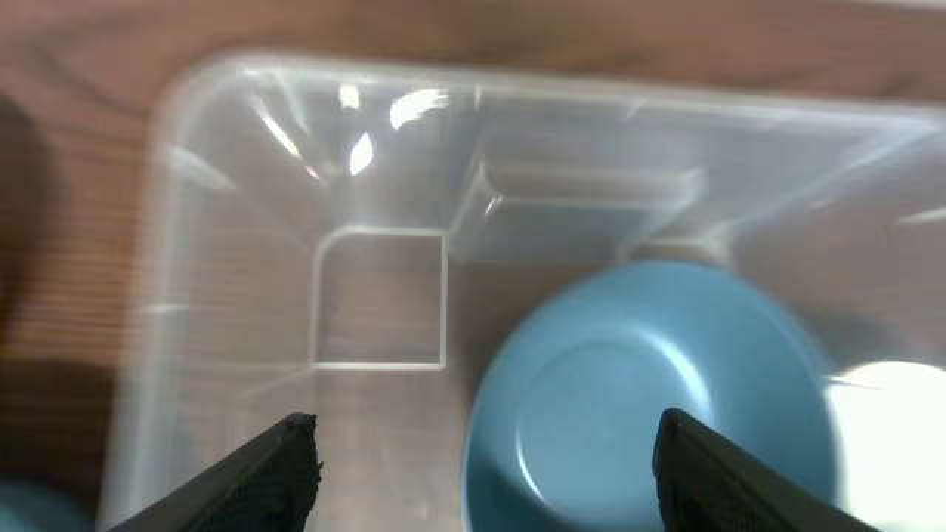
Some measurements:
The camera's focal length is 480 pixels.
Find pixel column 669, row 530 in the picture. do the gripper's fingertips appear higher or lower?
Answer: In the picture, the gripper's fingertips appear higher than pixel column 669, row 530.
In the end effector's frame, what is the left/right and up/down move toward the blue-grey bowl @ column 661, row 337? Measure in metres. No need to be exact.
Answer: It's 0.10 m to the right and 0.07 m down.
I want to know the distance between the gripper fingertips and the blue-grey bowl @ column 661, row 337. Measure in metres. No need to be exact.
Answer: My estimate: 0.18 m.
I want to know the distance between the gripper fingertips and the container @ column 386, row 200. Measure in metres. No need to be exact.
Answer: My estimate: 0.16 m.
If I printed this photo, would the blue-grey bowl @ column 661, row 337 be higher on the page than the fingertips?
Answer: Yes.
